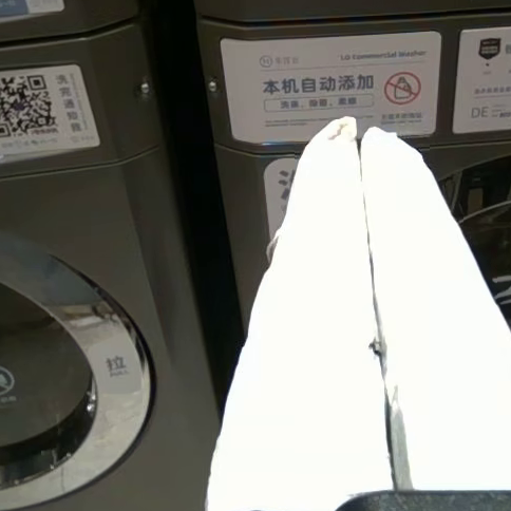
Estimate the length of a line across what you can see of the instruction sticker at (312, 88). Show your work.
Real span ≈ 19.0 cm
Edges: (228, 92), (437, 84)
Span in the image = sqrt((437 - 228)^2 + (92 - 84)^2) = 209 px
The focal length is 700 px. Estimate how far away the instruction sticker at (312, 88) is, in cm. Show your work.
Depth = focal length * real span / span in the image = 700 * 19.0 / 209 = 63.6 cm
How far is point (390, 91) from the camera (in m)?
0.629
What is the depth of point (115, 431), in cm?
91.3
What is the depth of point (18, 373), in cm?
84.9
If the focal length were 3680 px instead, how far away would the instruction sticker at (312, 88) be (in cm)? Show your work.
Depth = focal length * real span / span in the image = 3680 * 19.0 / 209 = 334.5 cm
